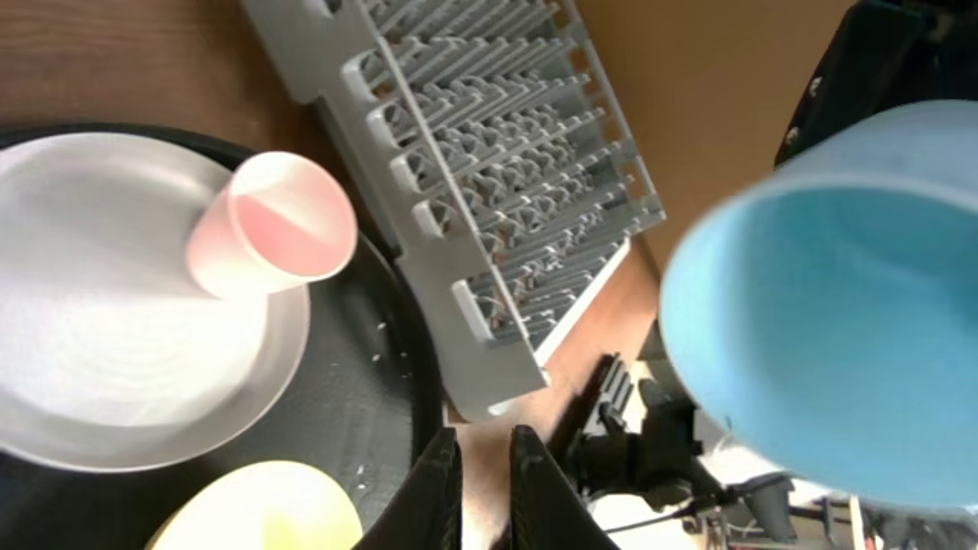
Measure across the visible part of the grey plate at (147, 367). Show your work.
True size ≈ 18.9 cm
Edges: (155, 141), (155, 466)
Size in pixels = 466 - 141 = 325 px
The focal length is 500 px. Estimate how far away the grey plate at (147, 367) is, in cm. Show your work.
Depth = focal length · true size / size in pixels = 500 · 18.9 / 325 = 29.1 cm
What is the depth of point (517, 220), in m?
0.593
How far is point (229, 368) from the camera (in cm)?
31.2
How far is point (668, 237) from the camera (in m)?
0.926
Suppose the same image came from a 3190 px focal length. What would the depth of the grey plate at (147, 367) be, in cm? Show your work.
Depth = focal length · true size / size in pixels = 3190 · 18.9 / 325 = 185.5 cm
